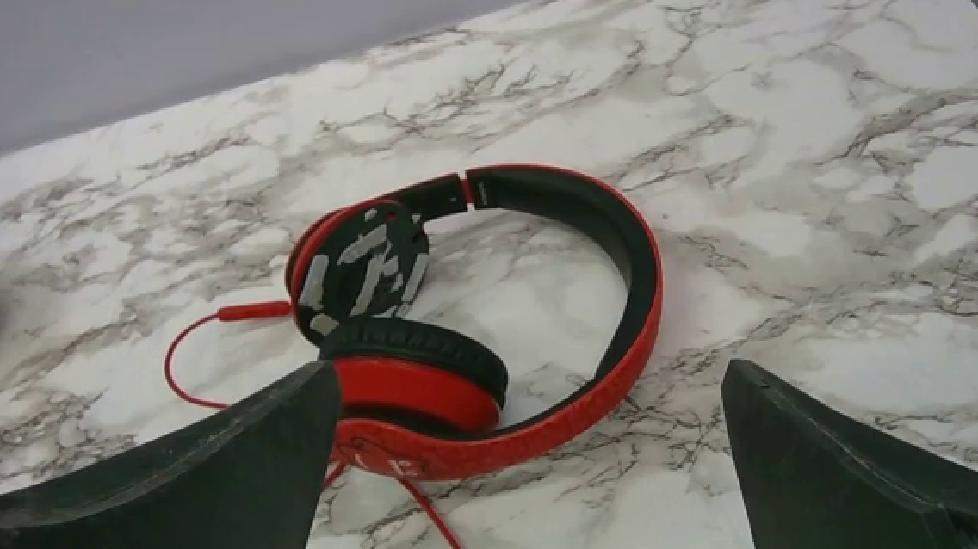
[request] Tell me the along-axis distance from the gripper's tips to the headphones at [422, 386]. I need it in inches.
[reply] 2.7 inches or so.
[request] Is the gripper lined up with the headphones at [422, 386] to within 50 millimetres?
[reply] No
